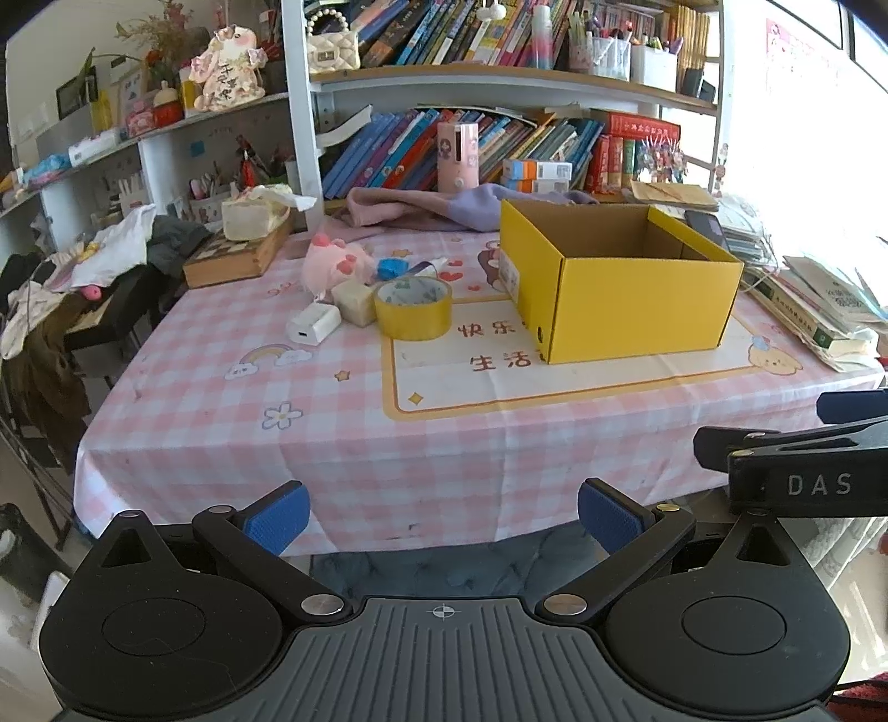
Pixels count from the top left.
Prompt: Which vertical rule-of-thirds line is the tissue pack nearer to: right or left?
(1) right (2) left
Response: 2

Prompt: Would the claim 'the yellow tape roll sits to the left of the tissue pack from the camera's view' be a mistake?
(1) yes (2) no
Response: 1

